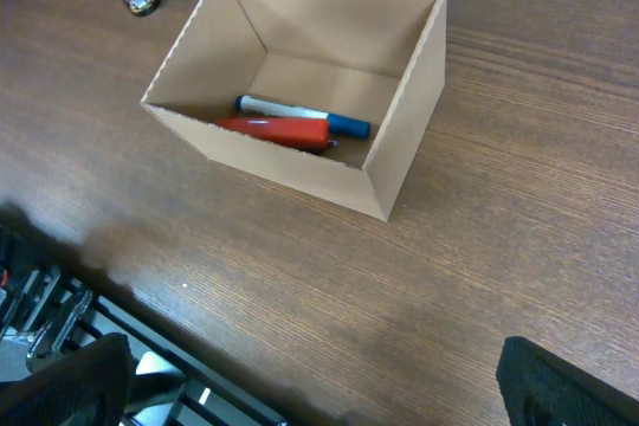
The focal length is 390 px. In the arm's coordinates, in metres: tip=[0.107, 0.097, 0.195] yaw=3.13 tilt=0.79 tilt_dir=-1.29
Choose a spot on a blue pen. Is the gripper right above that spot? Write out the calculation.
Blue pen: at (346, 126)
Where the gripper would land: (396, 343)
Error right in the picture ≈ -0.032 m
Error up in the picture ≈ 0.180 m
Picture right, in the arm's axes = (cos(yaw), sin(yaw)) = (cos(3.13), sin(3.13)) = (-1.000, 0.012)
Picture up, in the arm's axes = (-sin(yaw), cos(yaw)) = (-0.012, -1.000)
Move = error right × picture right + error up × picture up = -0.032 × (-1.000, 0.012) + 0.180 × (-0.012, -1.000) = (0.030, -0.180) m
Target = tip + move = (0.107, 0.097) + (0.030, -0.180) = (0.137, -0.083) m
Length of the move = √(0.030² + (-0.180)²) = 0.182 m
Lined up (within 0.02 m)? 0.182 ≥ 0.02, so no
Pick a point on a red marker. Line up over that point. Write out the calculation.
Red marker: at (301, 134)
Where the gripper would land: (396, 343)
Error right in the picture ≈ -0.068 m
Error up in the picture ≈ 0.167 m
Picture right, in the arm's axes = (cos(yaw), sin(yaw)) = (cos(3.13), sin(3.13)) = (-1.000, 0.012)
Picture up, in the arm's axes = (-sin(yaw), cos(yaw)) = (-0.012, -1.000)
Move = error right × picture right + error up × picture up = -0.068 × (-1.000, 0.012) + 0.167 × (-0.012, -1.000) = (0.066, -0.168) m
Target = tip + move = (0.107, 0.097) + (0.066, -0.168) = (0.173, -0.071) m
Length of the move = √(0.066² + (-0.168)²) = 0.180 m
Lined up before moving (within 0.02 m)? 0.180 ≥ 0.02, so no
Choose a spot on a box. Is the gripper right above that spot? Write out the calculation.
Box: at (340, 57)
Where the gripper would land: (396, 343)
Error right in the picture ≈ -0.037 m
Error up in the picture ≈ 0.256 m
Picture right, in the arm's axes = (cos(yaw), sin(yaw)) = (cos(3.13), sin(3.13)) = (-1.000, 0.012)
Picture up, in the arm's axes = (-sin(yaw), cos(yaw)) = (-0.012, -1.000)
Move = error right × picture right + error up × picture up = -0.037 × (-1.000, 0.012) + 0.256 × (-0.012, -1.000) = (0.034, -0.256) m
Target = tip + move = (0.107, 0.097) + (0.034, -0.256) = (0.141, -0.159) m
Length of the move = √(0.034² + (-0.256)²) = 0.258 m
Lined up (within 0.02 m)? 0.258 ≥ 0.02, so no
